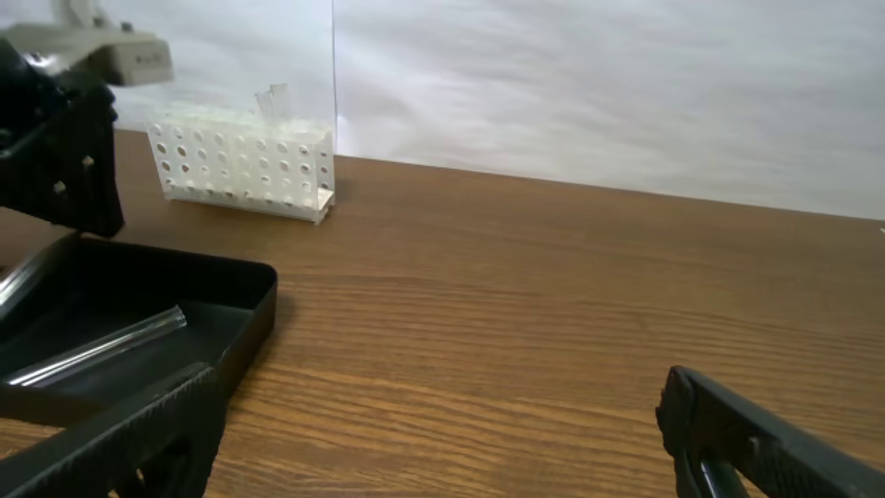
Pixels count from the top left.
> How far does the hand have to reach forward to get level with the tray at (242, 296)? Round it. Say it as you would aloud.
Twenty-two centimetres
> How far does the hand have to reach forward to get level with the rack at (242, 166)? Round it. Say it as you would aloud.
Thirty-eight centimetres
> do i go right to grab the rack at (242, 166)?
No
> Camera view: the tray at (242, 296) left or right of the gripper?
Left
